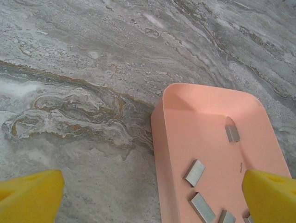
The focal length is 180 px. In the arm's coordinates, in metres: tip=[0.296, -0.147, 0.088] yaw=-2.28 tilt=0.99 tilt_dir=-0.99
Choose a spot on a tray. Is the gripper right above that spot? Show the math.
Tray: at (203, 116)
Spot straight below the gripper: (118, 190)
Offset right in the picture ≈ 0.095 m
Offset up in the picture ≈ 0.086 m
Picture right, in the arm's axes = (cos(yaw), sin(yaw)) = (cos(-2.28), sin(-2.28)) = (-0.651, -0.759)
Picture up, in the arm's axes = (-sin(yaw), cos(yaw)) = (0.759, -0.651)
Move = offset right × picture right + offset up × picture up = 0.095 × (-0.651, -0.759) + 0.086 × (0.759, -0.651) = (0.003, -0.128) m
Goal = tip + move = (0.296, -0.147) + (0.003, -0.128) = (0.299, -0.275) m
Distance to move = √(0.003² + (-0.128)²) = 0.128 m
Lined up (within 0.02 m)? 0.128 ≥ 0.02, so no
